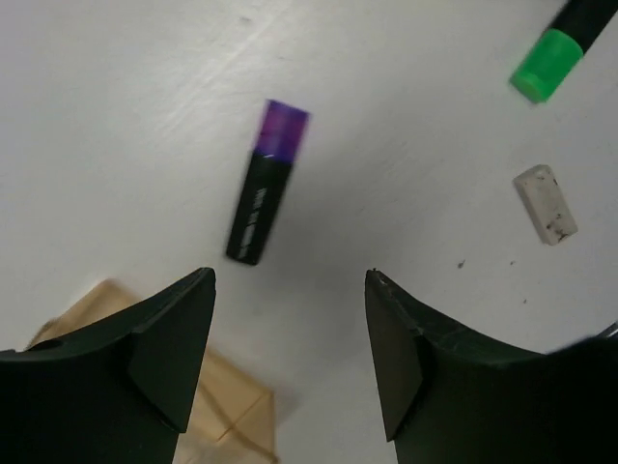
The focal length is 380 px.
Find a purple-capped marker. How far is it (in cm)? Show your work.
Pixel: (273, 157)
Opposite edges: (238, 260), (289, 107)
Apparent span = sqrt((289 - 238)**2 + (260 - 107)**2) = 161 px
Actual span ~ 10.2 cm
Depth = focal length * actual span / apparent span = 380 * 10.2 / 161 = 24.1 cm
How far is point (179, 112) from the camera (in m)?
0.233
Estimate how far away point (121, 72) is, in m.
0.225
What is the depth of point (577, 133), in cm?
25.0
